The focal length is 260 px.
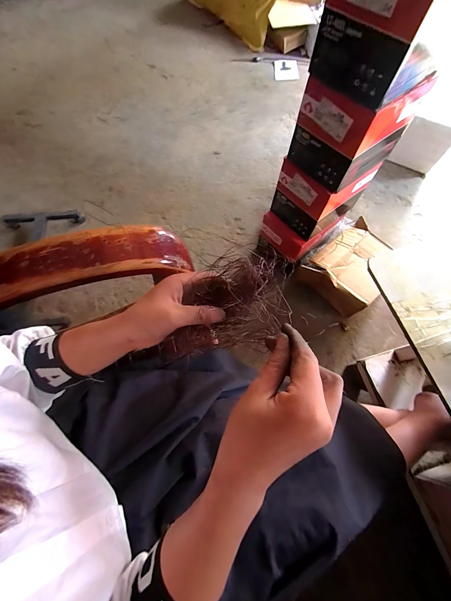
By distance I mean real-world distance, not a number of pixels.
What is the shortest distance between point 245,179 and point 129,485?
49.49 inches

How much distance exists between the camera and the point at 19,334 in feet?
1.096

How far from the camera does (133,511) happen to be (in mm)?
368

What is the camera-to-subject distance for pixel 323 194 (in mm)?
705

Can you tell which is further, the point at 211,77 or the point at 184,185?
the point at 211,77

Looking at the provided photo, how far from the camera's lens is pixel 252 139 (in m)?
1.345

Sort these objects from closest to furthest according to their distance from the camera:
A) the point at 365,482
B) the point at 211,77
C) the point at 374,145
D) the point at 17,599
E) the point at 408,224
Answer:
the point at 17,599 < the point at 365,482 < the point at 374,145 < the point at 408,224 < the point at 211,77

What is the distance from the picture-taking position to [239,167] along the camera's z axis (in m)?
1.283

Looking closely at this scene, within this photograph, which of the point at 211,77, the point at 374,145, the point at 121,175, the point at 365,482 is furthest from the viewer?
the point at 211,77

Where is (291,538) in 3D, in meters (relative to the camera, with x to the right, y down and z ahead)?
(0.098, 0.356, 0.386)

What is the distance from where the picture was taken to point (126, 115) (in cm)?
135.0

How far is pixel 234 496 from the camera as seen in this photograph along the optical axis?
19.6 centimetres

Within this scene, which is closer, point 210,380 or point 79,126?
point 210,380

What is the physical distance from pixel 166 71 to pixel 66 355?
194.5 centimetres

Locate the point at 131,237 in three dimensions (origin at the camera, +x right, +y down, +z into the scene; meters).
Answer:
(-0.157, -0.105, 0.433)

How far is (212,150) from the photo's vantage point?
4.241 ft

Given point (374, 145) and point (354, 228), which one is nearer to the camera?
point (374, 145)

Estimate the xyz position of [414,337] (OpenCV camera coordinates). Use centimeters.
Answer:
(36.0, 7.1, 49.3)

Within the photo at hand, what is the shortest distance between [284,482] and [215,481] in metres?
0.278

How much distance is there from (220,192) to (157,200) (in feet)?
0.989

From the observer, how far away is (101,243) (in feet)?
1.369

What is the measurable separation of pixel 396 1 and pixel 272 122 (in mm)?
1105

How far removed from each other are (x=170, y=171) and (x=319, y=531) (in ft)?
4.483
